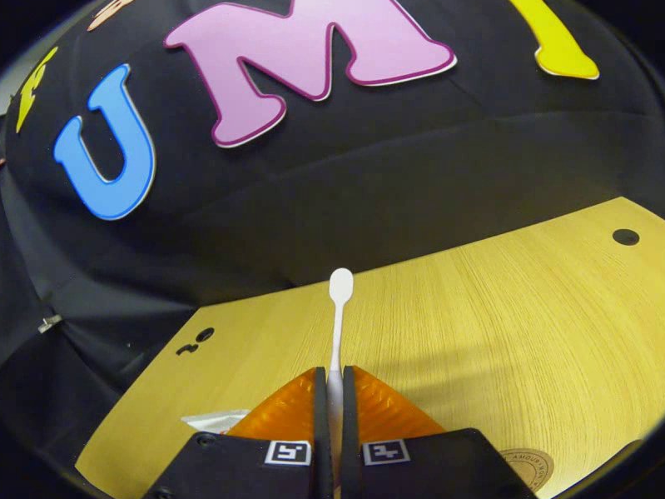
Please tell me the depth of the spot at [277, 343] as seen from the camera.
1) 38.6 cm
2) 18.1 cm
1
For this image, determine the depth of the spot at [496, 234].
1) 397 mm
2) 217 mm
1
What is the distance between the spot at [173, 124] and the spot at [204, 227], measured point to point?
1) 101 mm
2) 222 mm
2
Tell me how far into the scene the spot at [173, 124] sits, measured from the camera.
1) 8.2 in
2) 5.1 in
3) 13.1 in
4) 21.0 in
3
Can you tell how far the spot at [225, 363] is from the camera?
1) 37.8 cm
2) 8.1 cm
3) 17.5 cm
1
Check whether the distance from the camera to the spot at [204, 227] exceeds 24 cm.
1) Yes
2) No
1
